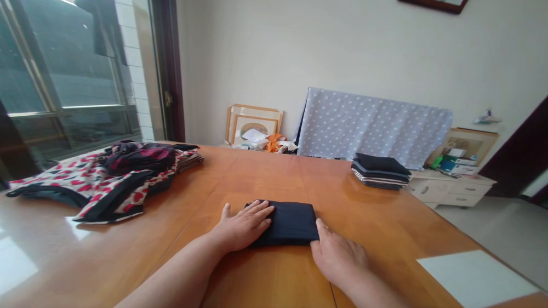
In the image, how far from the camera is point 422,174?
157.3 centimetres

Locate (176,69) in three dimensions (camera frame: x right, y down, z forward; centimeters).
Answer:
(-65.4, -76.7, 126.4)

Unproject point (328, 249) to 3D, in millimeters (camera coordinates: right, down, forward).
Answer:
(98, 226, 306)

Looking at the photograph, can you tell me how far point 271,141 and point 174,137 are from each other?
799 mm

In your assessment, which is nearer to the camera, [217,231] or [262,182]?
[217,231]

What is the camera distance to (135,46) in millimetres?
1168

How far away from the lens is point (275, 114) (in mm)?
1623

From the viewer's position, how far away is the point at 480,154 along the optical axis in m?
1.79

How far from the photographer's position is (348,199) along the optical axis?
1.908 feet

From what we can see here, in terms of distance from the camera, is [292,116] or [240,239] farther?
[292,116]

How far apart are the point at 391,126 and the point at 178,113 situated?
5.816 ft

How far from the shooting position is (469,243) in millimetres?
421

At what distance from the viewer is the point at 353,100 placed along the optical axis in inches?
52.05

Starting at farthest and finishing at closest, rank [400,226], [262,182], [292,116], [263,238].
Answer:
[292,116], [262,182], [400,226], [263,238]

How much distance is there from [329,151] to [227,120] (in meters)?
1.01

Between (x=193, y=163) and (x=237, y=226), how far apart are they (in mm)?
459

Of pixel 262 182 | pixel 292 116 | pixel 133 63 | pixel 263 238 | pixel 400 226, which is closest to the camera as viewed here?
pixel 263 238

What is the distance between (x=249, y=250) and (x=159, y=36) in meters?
1.58

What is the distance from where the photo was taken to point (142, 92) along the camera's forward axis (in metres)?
1.34

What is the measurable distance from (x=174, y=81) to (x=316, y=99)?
3.332 ft

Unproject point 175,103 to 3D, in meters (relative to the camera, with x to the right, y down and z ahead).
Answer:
(-0.722, -0.501, 1.372)

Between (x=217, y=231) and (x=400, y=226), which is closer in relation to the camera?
(x=217, y=231)

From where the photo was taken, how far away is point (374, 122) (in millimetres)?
1420
